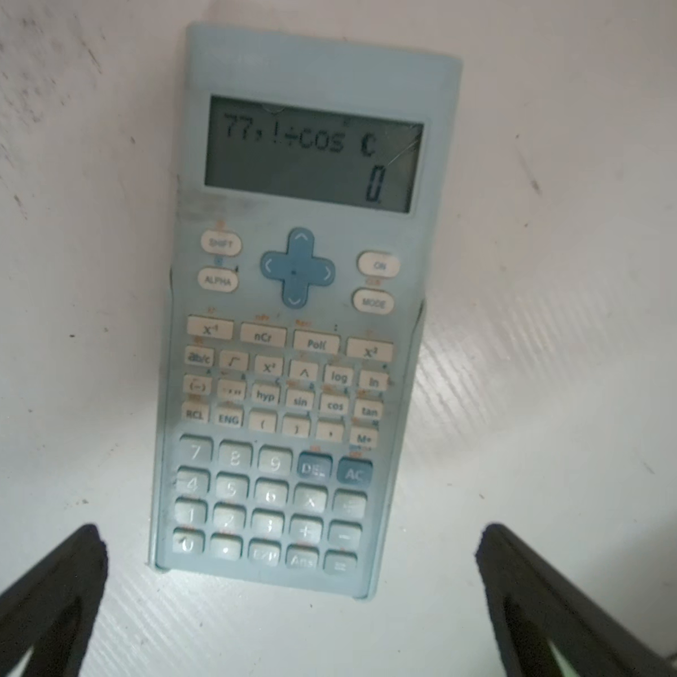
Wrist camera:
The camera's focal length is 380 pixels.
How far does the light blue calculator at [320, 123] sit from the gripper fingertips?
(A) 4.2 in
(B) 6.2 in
(A) 4.2 in
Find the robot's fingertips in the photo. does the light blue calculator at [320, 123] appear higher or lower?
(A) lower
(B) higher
(B) higher
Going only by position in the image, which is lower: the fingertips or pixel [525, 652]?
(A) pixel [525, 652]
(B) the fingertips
(A) pixel [525, 652]
